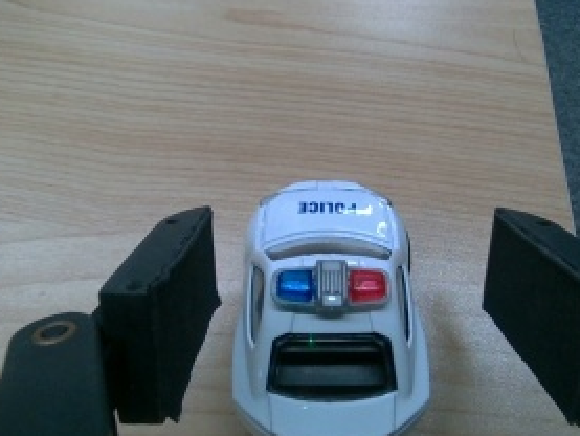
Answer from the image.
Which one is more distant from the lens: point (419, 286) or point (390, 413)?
That would be point (419, 286).
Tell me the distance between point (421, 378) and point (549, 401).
Just about 1.8 inches.
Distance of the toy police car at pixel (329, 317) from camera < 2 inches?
Nope
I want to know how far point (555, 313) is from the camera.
I'd say 2.9 inches.
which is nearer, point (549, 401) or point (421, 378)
Looks like point (421, 378).
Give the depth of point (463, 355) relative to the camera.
Its depth is about 4.5 inches.
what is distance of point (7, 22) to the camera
6.9 inches or so.
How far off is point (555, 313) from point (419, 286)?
roughly 2.0 inches
